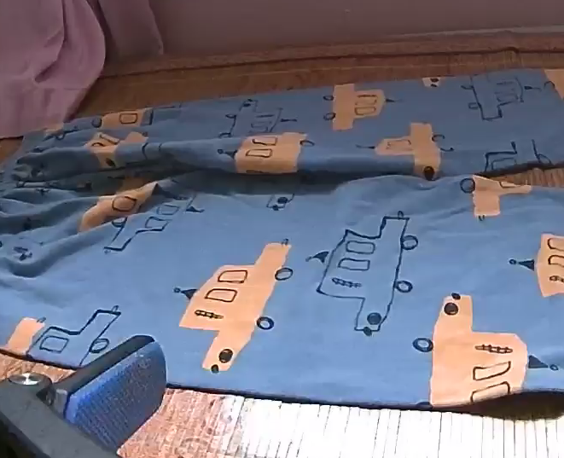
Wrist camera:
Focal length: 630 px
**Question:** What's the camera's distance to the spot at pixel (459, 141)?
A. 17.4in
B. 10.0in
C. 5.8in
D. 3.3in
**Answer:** A

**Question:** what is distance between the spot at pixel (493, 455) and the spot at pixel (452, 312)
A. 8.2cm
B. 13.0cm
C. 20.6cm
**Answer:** A

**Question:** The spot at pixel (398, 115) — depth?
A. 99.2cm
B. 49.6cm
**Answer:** B

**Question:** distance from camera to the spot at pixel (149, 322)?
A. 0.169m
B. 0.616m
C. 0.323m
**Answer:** C

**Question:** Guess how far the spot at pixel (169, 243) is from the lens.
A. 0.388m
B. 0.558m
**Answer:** A

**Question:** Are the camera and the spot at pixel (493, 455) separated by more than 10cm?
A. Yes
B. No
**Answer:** A

